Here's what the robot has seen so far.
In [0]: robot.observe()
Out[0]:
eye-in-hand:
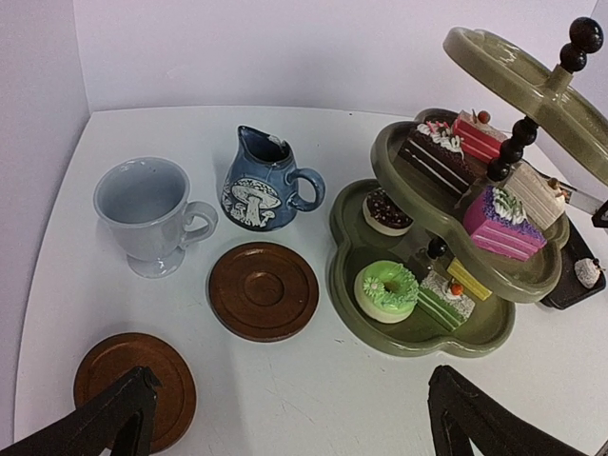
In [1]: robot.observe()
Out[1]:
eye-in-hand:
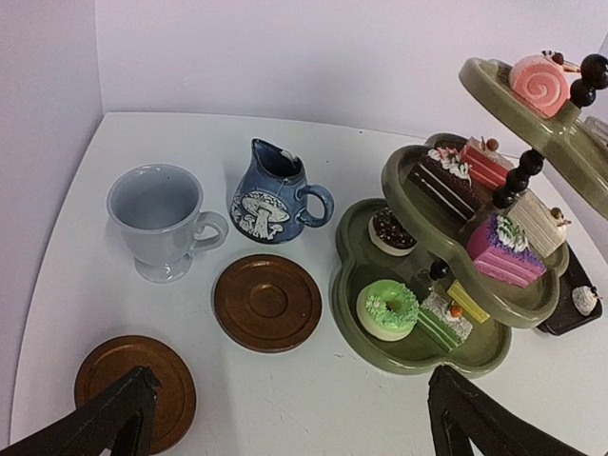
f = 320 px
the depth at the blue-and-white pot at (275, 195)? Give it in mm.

340

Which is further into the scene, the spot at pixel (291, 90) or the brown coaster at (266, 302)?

spot at pixel (291, 90)

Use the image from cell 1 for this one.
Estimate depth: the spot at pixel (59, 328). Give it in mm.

242

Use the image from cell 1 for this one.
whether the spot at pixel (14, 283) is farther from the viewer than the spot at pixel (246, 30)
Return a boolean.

false

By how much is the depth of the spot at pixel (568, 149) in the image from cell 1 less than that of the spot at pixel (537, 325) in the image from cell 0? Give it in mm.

203

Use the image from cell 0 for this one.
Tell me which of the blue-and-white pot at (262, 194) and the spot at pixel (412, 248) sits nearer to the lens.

blue-and-white pot at (262, 194)

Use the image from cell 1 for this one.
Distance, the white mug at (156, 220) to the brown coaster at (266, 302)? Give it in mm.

141

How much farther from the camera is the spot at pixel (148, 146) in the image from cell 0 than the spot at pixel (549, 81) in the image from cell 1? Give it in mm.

214

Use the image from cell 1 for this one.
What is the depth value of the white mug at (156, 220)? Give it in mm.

307

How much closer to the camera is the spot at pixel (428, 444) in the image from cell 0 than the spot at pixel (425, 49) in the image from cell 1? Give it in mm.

273

